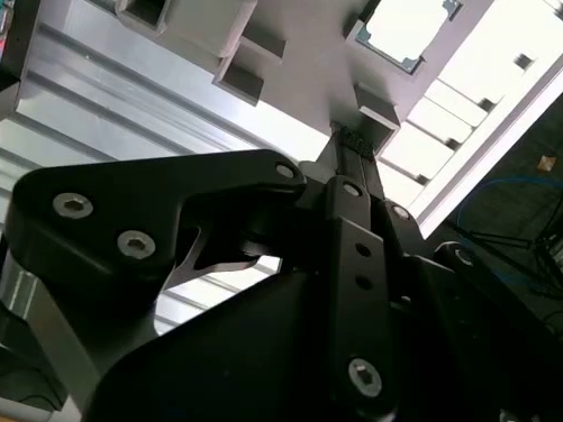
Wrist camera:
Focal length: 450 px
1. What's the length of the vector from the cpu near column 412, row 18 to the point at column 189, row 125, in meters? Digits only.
0.185
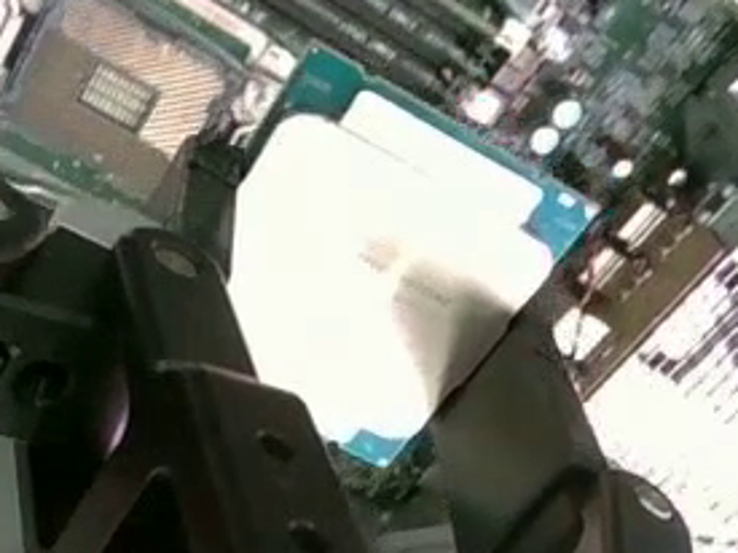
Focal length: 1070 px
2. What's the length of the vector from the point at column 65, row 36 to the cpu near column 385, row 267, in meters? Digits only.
0.186
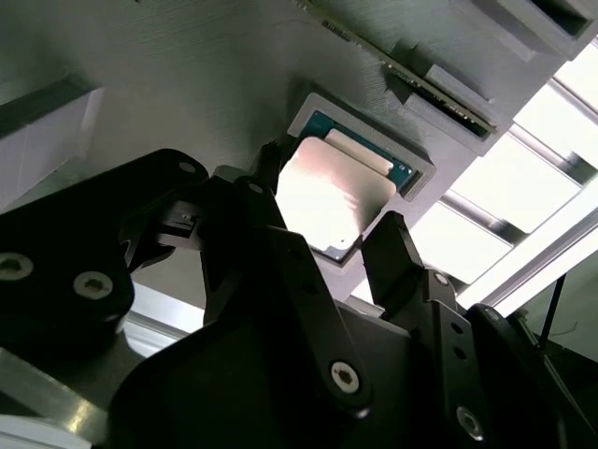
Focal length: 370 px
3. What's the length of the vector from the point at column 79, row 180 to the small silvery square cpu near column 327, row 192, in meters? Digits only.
0.109
